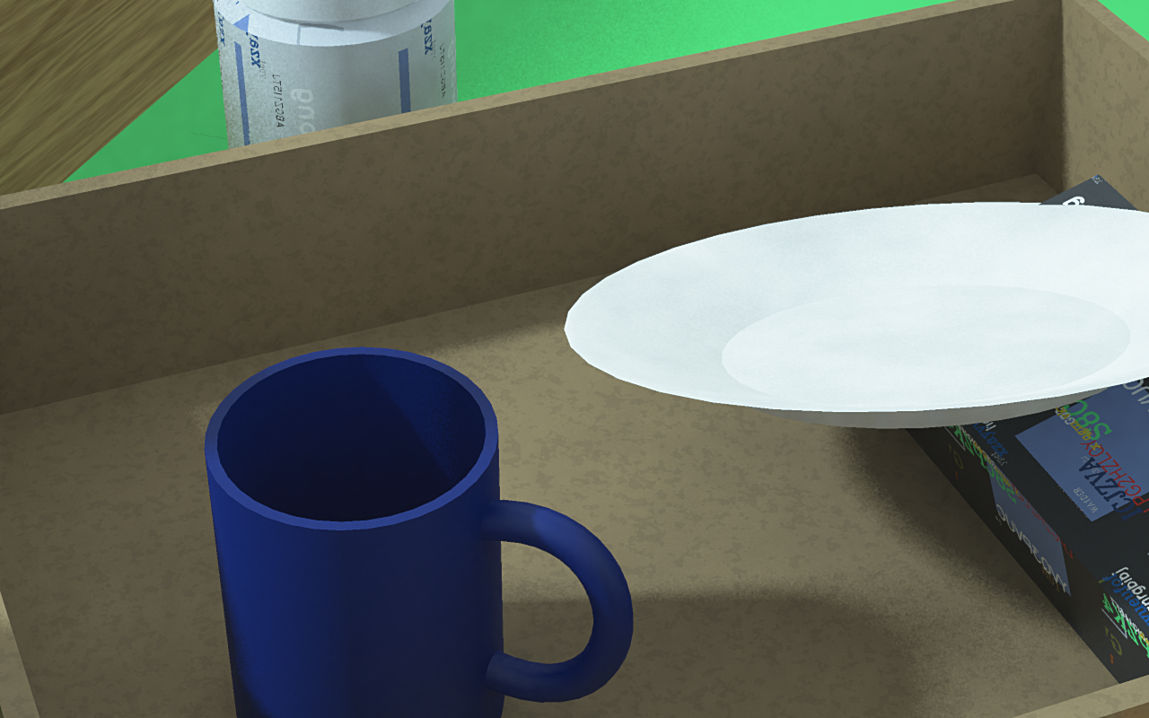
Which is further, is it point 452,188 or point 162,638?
point 452,188

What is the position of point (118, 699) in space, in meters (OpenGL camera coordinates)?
(-0.120, -0.090, -0.613)

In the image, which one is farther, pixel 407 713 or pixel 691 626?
pixel 691 626

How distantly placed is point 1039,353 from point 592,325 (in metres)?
0.12

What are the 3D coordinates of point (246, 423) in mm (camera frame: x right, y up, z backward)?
(-81, -16, -579)

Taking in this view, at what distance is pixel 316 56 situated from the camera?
2.399ft

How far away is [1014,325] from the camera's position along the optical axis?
2.083 feet

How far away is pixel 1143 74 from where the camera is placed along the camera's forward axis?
0.74 metres

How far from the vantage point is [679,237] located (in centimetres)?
77.4

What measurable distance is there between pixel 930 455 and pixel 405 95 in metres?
0.20

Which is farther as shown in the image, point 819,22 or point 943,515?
point 819,22

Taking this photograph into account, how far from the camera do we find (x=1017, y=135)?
0.81 metres

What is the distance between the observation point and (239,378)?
2.377 ft

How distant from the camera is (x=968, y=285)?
0.68 metres

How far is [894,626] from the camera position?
2.084 ft

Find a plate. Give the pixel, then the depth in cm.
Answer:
(885, 314), 65.7 cm

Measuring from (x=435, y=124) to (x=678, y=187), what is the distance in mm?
93
